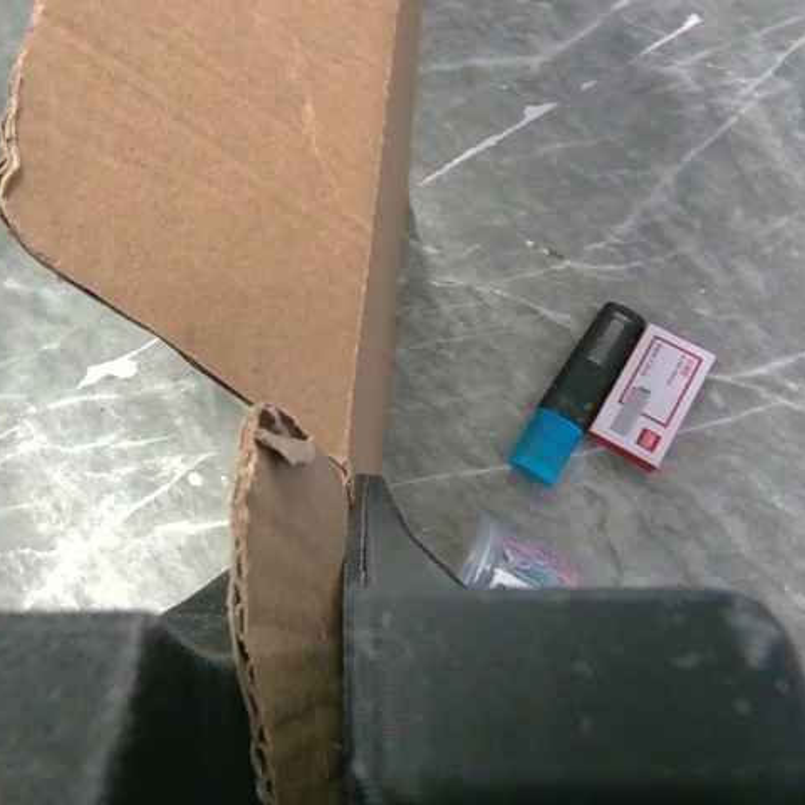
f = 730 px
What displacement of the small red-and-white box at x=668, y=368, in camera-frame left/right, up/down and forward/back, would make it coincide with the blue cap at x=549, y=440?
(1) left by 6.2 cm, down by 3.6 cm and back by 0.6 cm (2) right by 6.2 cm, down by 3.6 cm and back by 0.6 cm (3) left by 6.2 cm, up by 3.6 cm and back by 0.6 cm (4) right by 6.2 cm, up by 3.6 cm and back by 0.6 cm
(1)

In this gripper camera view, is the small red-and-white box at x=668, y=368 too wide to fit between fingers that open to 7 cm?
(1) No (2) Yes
(1)

